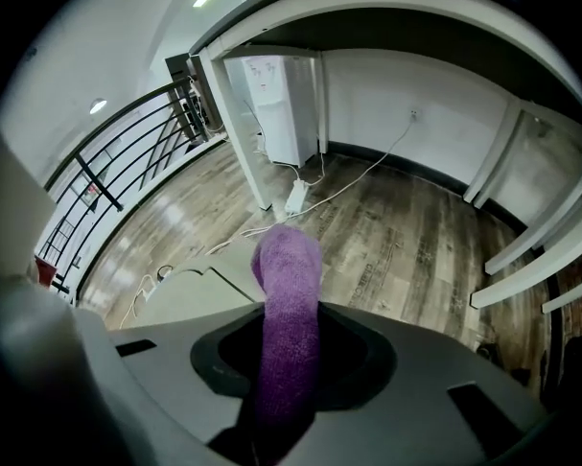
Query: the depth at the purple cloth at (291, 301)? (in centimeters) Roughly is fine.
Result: approximately 8 cm
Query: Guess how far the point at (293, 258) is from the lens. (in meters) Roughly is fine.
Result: approximately 0.10 m
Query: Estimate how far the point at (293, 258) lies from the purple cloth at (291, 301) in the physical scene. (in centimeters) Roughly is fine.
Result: approximately 3 cm
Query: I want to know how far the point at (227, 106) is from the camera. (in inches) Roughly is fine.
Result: approximately 14 in
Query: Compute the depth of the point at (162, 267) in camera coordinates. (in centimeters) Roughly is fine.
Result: approximately 66 cm
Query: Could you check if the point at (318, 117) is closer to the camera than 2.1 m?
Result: yes
